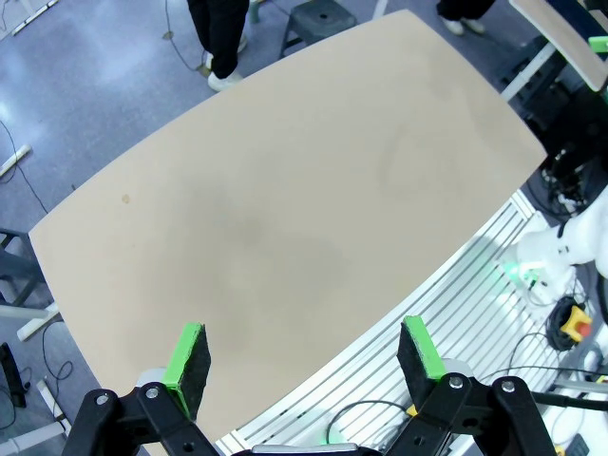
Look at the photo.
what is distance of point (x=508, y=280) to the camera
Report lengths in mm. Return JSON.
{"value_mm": 814}
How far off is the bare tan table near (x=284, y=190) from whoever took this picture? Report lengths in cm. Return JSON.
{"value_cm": 68.1}
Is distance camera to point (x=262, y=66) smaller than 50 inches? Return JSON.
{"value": false}
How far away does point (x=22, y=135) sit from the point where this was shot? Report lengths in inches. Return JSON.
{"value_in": 62.7}
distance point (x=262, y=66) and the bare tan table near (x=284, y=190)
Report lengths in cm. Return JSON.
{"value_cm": 146.6}
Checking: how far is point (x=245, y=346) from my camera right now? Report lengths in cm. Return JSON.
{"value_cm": 60.0}
